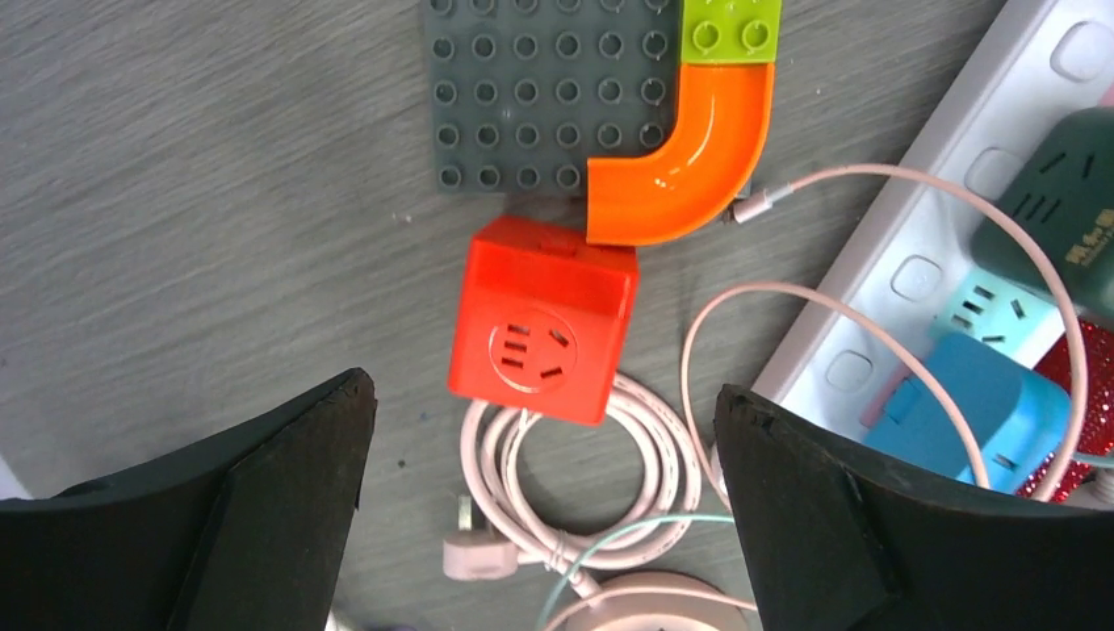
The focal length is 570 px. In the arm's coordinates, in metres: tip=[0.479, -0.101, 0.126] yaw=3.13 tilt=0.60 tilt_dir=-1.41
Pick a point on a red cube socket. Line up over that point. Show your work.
Red cube socket: at (547, 295)
Where the gripper would land: (563, 330)
Offset right in the image ~ -0.006 m
Offset up in the image ~ 0.013 m
Image right, in the arm's axes = (cos(yaw), sin(yaw)) = (cos(3.13), sin(3.13)) = (-1.000, 0.012)
Image up, in the arm's axes = (-sin(yaw), cos(yaw)) = (-0.012, -1.000)
Move = offset right * image right + offset up * image up = -0.006 * (-1.000, 0.012) + 0.013 * (-0.012, -1.000) = (0.006, -0.013) m
Goal = tip + move = (0.479, -0.101) + (0.006, -0.013) = (0.485, -0.114) m
Length of the move = sqrt(0.006**2 + (-0.013)**2) = 0.014 m
Lined up before moving (within 0.02 m)? 0.014 < 0.02, so yes
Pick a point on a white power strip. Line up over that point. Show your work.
White power strip: at (1034, 78)
Where the gripper would land: (563, 330)
Offset right in the image ~ 0.150 m
Offset up in the image ~ 0.083 m
Image right, in the arm's axes = (cos(yaw), sin(yaw)) = (cos(3.13), sin(3.13)) = (-1.000, 0.012)
Image up, in the arm's axes = (-sin(yaw), cos(yaw)) = (-0.012, -1.000)
Move = offset right * image right + offset up * image up = 0.150 * (-1.000, 0.012) + 0.083 * (-0.012, -1.000) = (-0.151, -0.081) m
Goal = tip + move = (0.479, -0.101) + (-0.151, -0.081) = (0.328, -0.182) m
Length of the move = sqrt((-0.151)**2 + (-0.081)**2) = 0.171 m
Lined up before moving (within 0.02 m)? 0.171 >= 0.02, so no
